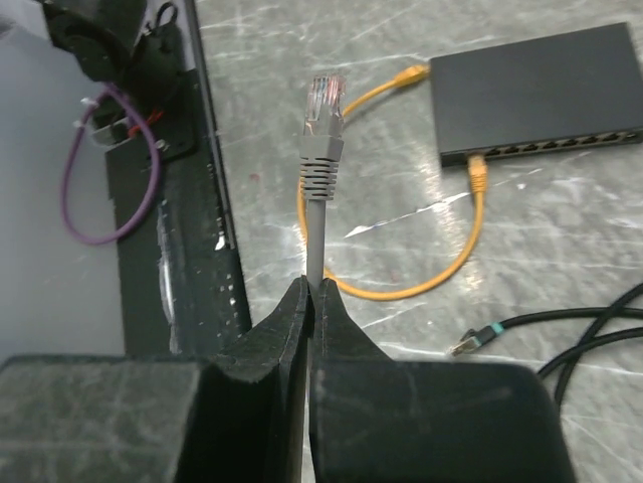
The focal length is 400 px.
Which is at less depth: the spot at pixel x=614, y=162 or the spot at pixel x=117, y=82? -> the spot at pixel x=614, y=162
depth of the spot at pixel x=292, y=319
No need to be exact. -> 10 centimetres
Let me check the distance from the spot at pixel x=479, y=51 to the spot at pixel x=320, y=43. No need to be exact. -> 17 centimetres
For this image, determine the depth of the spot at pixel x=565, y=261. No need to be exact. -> 30 centimetres
